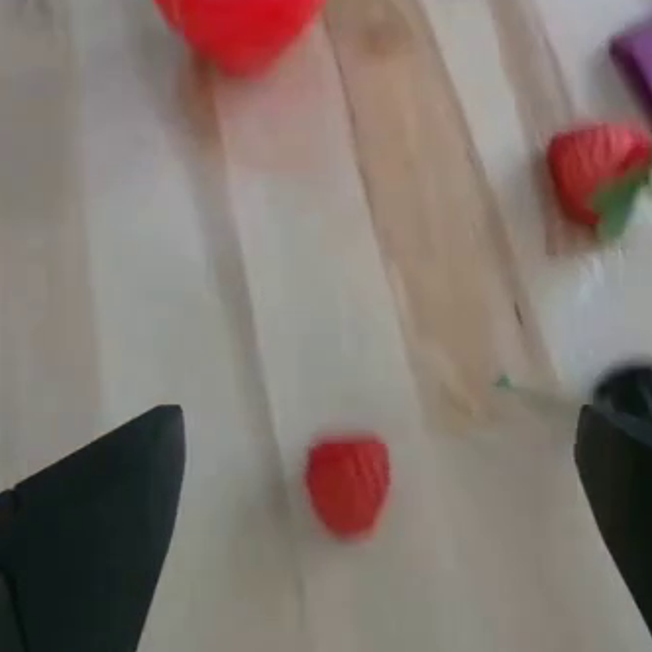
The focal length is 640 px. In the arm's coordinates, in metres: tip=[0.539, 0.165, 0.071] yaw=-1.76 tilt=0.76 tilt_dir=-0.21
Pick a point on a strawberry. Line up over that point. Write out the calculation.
Strawberry: pixel (599, 169)
Where the gripper would land: (373, 485)
Gap right in the picture ≈ 0.072 m
Gap up in the picture ≈ 0.095 m
Picture right, in the arm's axes = (cos(yaw), sin(yaw)) = (cos(-1.76), sin(-1.76)) = (-0.188, -0.982)
Picture up, in the arm's axes = (-sin(yaw), cos(yaw)) = (0.982, -0.188)
Move = gap right × picture right + gap up × picture up = 0.072 × (-0.188, -0.982) + 0.095 × (0.982, -0.188) = (0.080, -0.089) m
New position = tip + move = (0.539, 0.165) + (0.080, -0.089) = (0.619, 0.076) m
Distance to move = √(0.080² + (-0.089)²) = 0.120 m
Lined up to begin with (within 0.02 m)? 0.120 ≥ 0.02, so no
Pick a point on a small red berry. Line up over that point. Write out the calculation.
Small red berry: pixel (350, 486)
Where the gripper would land: (373, 485)
Gap right in the picture ≈ -0.006 m
Gap up in the picture ≈ 0.000 m
Picture right, in the arm's axes = (cos(yaw), sin(yaw)) = (cos(-1.76), sin(-1.76)) = (-0.188, -0.982)
Picture up, in the arm's axes = (-sin(yaw), cos(yaw)) = (0.982, -0.188)
Move = gap right × picture right + gap up × picture up = -0.006 × (-0.188, -0.982) + 0.000 × (0.982, -0.188) = (0.001, 0.006) m
New position = tip + move = (0.539, 0.165) + (0.001, 0.006) = (0.540, 0.171) m
Distance to move = √(0.001² + 0.006²) = 0.006 m
Lined up to begin with (within 0.02 m)? 0.006 < 0.02, so yes
